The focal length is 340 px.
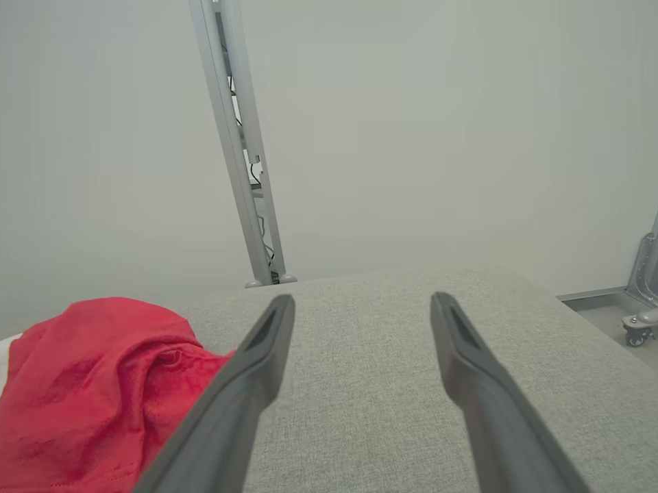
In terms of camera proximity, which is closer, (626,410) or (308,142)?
(626,410)

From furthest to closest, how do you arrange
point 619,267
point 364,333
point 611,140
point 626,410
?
1. point 619,267
2. point 611,140
3. point 364,333
4. point 626,410

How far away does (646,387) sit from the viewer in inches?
8.57

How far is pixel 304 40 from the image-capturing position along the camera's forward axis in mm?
610

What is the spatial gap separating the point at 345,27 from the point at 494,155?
378 millimetres

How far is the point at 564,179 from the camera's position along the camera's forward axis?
0.718 meters

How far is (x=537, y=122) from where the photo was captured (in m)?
0.674

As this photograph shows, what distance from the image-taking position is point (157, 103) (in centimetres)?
61.9

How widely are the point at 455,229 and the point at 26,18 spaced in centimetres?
84.0

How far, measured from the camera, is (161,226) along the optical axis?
68.3 centimetres

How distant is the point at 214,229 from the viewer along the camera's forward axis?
698 millimetres

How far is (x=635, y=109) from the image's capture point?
0.672m

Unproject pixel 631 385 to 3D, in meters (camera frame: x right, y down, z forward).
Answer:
(0.229, 0.104, 0.223)

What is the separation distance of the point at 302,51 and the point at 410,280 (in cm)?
45.3

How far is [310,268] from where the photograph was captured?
0.756 m

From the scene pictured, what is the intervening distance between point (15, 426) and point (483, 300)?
15.36 inches

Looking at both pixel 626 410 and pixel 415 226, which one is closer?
pixel 626 410

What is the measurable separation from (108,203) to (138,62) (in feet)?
0.821

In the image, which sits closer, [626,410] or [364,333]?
[626,410]

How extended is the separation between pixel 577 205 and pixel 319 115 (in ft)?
2.033

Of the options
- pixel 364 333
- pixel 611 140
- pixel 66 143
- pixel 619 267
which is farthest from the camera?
pixel 619 267

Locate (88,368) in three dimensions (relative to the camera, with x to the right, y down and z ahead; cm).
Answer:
(-15.0, 7.7, 21.3)

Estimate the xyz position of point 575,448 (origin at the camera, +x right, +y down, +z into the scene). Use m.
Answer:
(0.153, 0.126, 0.184)
